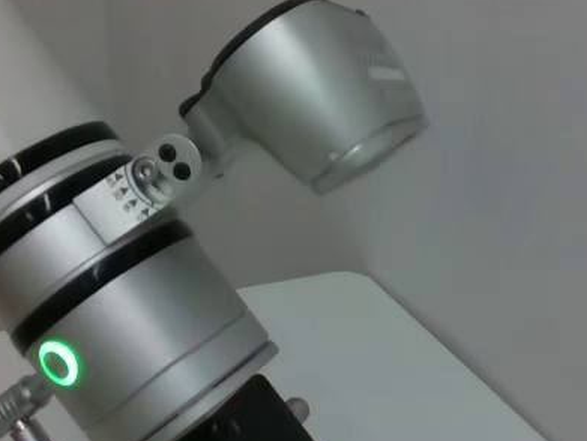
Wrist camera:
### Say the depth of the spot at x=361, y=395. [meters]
Somewhere near 0.658 m.

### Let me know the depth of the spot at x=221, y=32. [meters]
Its depth is about 1.048 m.

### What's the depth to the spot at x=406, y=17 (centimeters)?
70.2 cm or so.

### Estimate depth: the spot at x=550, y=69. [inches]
It's about 22.2 in away.

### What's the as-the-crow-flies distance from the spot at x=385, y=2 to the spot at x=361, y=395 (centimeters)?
It comes to 31.0 cm.

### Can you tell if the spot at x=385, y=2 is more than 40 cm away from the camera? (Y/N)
Y

